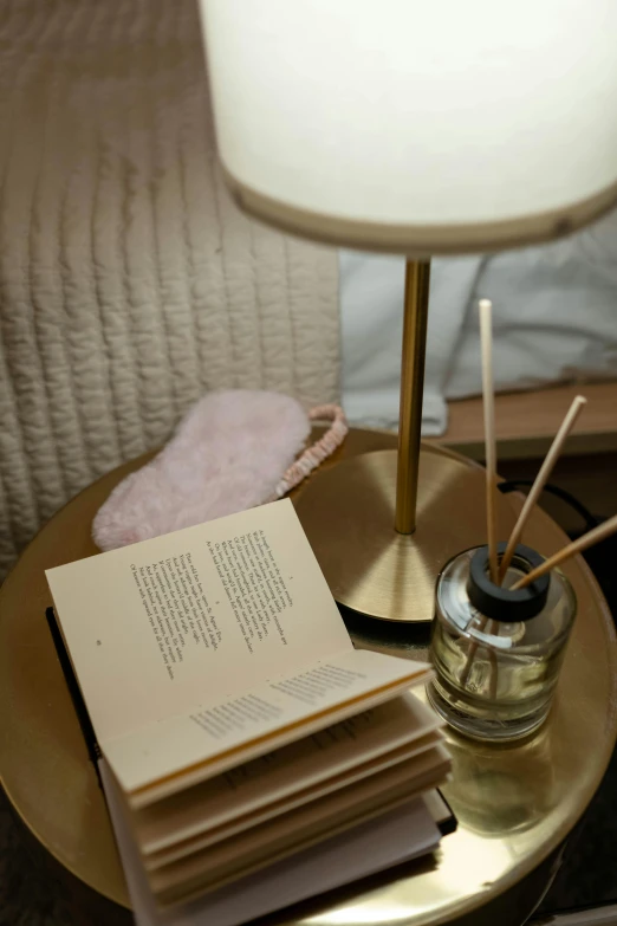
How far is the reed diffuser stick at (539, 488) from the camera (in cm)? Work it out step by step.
Edges: (581, 396), (498, 574)
True size ~ 11.2 cm
Apparent size = sqrt((581 - 498)**2 + (574 - 396)**2) = 196 px
Focal length ~ 850 px
Depth = focal length * true size / apparent size = 850 * 11.2 / 196 = 48.6 cm
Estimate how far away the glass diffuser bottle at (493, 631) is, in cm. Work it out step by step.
Edges: (484, 546), (484, 741)
True size ~ 12.0 cm
Apparent size = 741 - 546 = 195 px
Depth = focal length * true size / apparent size = 850 * 12.0 / 195 = 52.3 cm
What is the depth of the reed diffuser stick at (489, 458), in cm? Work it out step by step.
Edges: (484, 298), (494, 583)
True size ~ 16.1 cm
Apparent size = sqrt((494 - 484)**2 + (583 - 298)**2) = 285 px
Depth = focal length * true size / apparent size = 850 * 16.1 / 285 = 48.0 cm
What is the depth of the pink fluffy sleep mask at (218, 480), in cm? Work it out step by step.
Edges: (98, 509), (347, 434)
True size ~ 23.0 cm
Apparent size = sqrt((347 - 98)**2 + (509 - 434)**2) = 260 px
Depth = focal length * true size / apparent size = 850 * 23.0 / 260 = 75.2 cm
